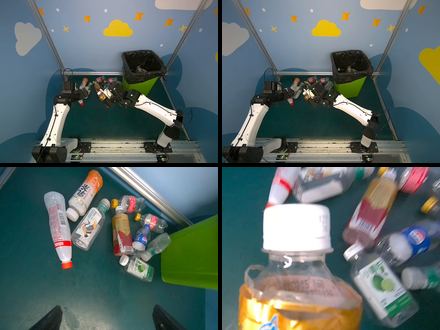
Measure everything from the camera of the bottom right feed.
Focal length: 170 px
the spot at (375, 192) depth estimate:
39 centimetres
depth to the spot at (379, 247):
37 centimetres
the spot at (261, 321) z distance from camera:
6 centimetres
